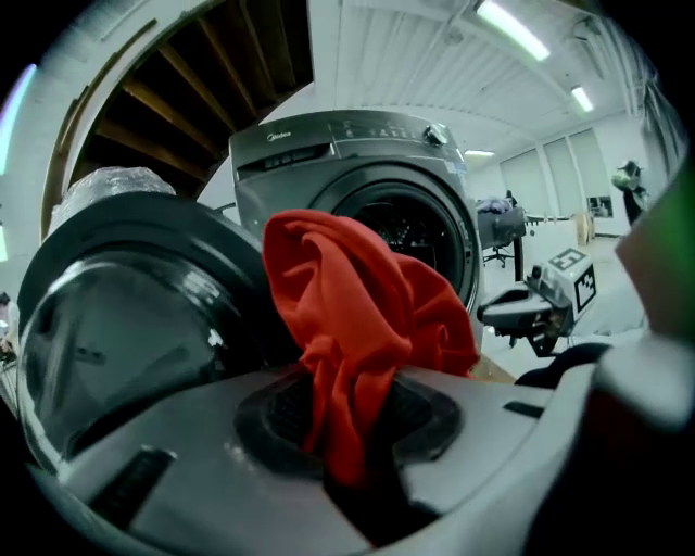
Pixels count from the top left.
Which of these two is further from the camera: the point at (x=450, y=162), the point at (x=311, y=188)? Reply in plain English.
The point at (x=450, y=162) is more distant.

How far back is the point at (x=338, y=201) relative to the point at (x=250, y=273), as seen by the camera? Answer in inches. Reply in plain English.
About 3.9 in further away.

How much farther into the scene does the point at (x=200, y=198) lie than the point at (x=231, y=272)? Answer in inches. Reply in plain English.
The point at (x=200, y=198) is farther by 43.1 in.

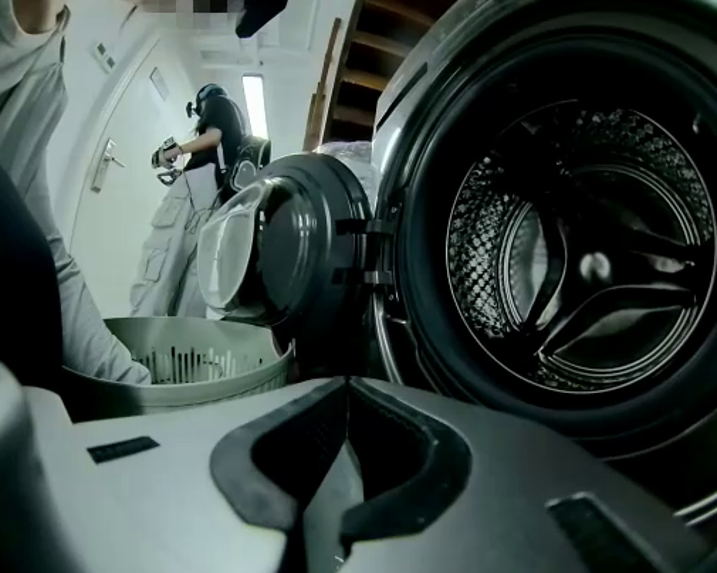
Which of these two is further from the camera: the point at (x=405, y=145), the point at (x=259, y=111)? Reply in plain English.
The point at (x=259, y=111) is more distant.

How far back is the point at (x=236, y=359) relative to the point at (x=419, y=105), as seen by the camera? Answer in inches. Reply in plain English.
About 6.4 in further away.

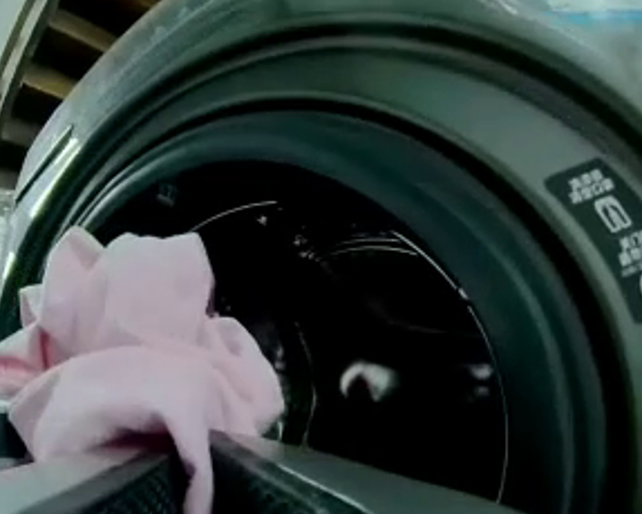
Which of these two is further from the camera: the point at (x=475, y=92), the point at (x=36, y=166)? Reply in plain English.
The point at (x=36, y=166) is more distant.

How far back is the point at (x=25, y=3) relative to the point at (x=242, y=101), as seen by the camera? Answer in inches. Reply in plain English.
About 32.6 in further away.

